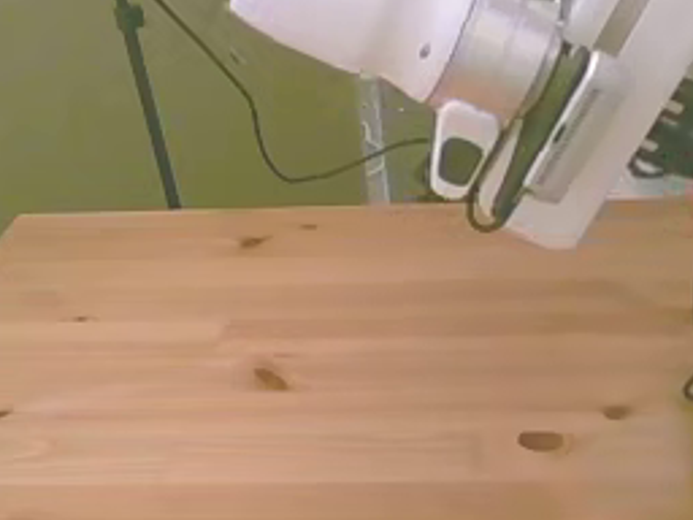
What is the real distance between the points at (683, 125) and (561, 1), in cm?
10.2
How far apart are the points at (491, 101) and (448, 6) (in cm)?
5.4
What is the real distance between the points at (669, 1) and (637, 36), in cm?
2.5
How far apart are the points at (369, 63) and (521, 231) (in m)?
0.146
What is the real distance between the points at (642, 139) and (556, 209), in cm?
6.6
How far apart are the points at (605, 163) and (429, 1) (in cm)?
14.4
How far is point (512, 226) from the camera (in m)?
0.642
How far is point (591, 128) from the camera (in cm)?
60.4
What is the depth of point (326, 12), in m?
0.534
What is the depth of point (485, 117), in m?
0.575
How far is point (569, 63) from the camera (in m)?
0.579
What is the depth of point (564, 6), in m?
0.563
